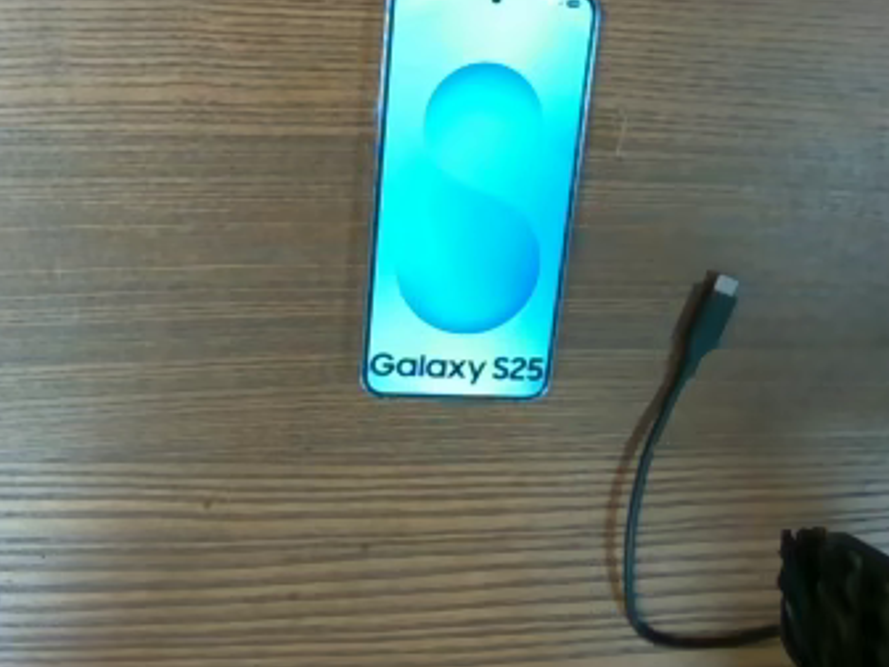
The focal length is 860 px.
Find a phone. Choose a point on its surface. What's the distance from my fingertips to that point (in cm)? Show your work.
Where the fingertips would meet: pixel (392, 570), depth ≈ 9.5 cm
Phone: pixel (490, 41), depth ≈ 28.2 cm
Ahead = object depth - fingertip depth = 28.2 - 9.5 = 18.7 cm
Right of the fingertips ≈ 3.0 cm
Down from the fingertips ≈ -10.8 cm
Total distance = sqrt(ahead^2 + right^2 + down^2) = sqrt(18.7^2 + 3.0^2 + (-10.8)^2) = 21.8 cm
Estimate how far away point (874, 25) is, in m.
0.308
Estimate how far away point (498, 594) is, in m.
0.350
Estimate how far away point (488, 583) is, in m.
0.348
